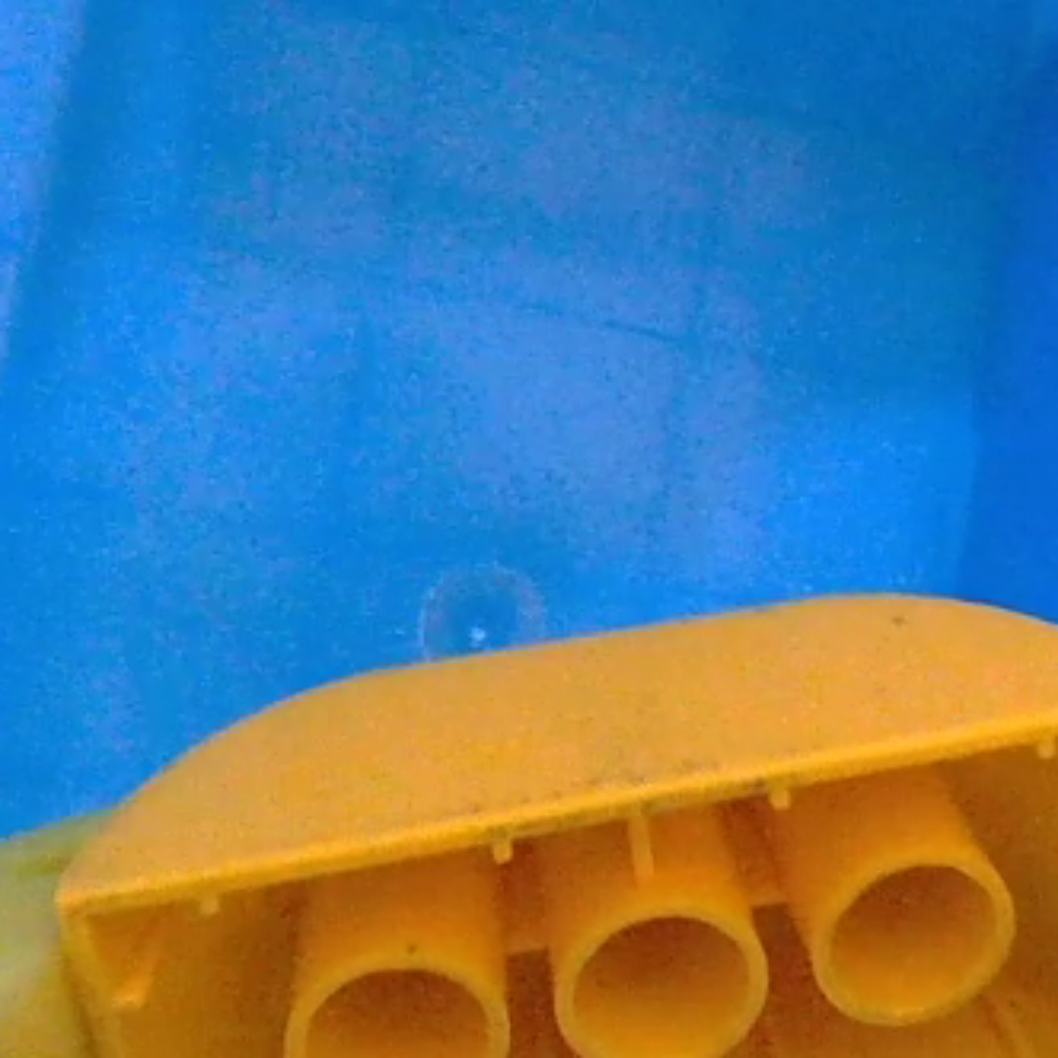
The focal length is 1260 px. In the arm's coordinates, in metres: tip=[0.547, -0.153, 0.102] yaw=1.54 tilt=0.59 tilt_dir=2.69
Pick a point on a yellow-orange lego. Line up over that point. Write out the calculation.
Yellow-orange lego: pixel (788, 874)
Going straight down, the gripper lands at: (664, 859)
Gap right in the picture ≈ 0.005 m
Gap up in the picture ≈ 0.003 m
Picture right, in the arm's axes = (cos(yaw), sin(yaw)) = (cos(1.54), sin(1.54)) = (0.031, 1.000)
Picture up, in the arm's axes = (-sin(yaw), cos(yaw)) = (-1.000, 0.031)
Move = gap right × picture right + gap up × picture up = 0.005 × (0.031, 1.000) + 0.003 × (-1.000, 0.031) = (-0.003, 0.005) m
New position = tip + move = (0.547, -0.153) + (-0.003, 0.005) = (0.544, -0.148) m
Length of the move = √((-0.003)² + 0.005²) = 0.006 m
Lined up before moving (within 0.02 m)? 0.006 < 0.02, so yes
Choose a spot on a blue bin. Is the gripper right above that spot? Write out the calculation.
Blue bin: pixel (348, 144)
Going straight down, the gripper lands at: (664, 859)
Gap right in the picture ≈ -0.021 m
Gap up in the picture ≈ 0.071 m
Picture right, in the arm's axes = (cos(yaw), sin(yaw)) = (cos(1.54), sin(1.54)) = (0.031, 1.000)
Picture up, in the arm's axes = (-sin(yaw), cos(yaw)) = (-1.000, 0.031)
Move = gap right × picture right + gap up × picture up = -0.021 × (0.031, 1.000) + 0.071 × (-1.000, 0.031) = (-0.072, -0.019) m
New position = tip + move = (0.547, -0.153) + (-0.072, -0.019) = (0.475, -0.172) m
Length of the move = √((-0.072)² + (-0.019)²) = 0.074 m
Lined up (within 0.02 m)? 0.074 ≥ 0.02, so no
